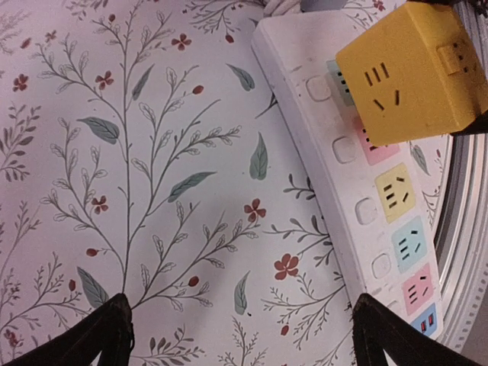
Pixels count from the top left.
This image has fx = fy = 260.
**Which way should the gripper drift, left or right, to bump into the floral cloth seen at <155, 184>? Answer in JSON.**
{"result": "left"}

**To tow the floral cloth seen at <155, 184> toward the nearer side edge of the picture, do you pull it left? Answer in JSON.**
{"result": "yes"}

